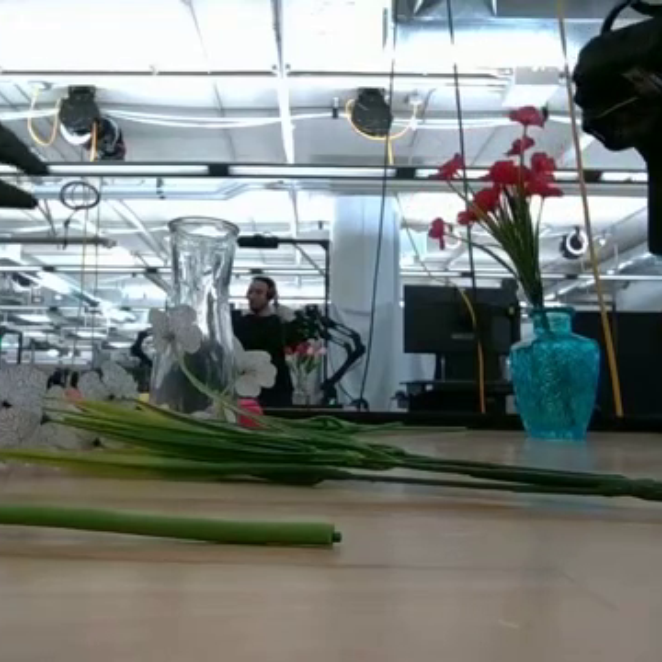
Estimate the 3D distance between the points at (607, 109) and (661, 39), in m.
0.106
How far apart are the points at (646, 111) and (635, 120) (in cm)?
1.0
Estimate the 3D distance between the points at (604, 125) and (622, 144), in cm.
2.7
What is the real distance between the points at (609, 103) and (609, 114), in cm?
1.0
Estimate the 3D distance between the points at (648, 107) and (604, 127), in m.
0.030
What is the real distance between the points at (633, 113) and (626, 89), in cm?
2.0
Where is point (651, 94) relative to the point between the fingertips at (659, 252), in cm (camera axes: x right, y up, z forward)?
-1.8, 8.8, -2.3
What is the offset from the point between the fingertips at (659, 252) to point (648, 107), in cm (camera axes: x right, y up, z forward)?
1.1, 10.0, 2.9
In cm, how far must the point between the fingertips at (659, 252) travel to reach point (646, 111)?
10.5
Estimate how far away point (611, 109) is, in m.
0.403
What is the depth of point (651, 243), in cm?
36.8
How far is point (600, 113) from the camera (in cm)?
40.6
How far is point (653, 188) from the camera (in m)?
0.366
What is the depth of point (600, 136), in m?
0.430
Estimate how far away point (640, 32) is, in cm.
31.1
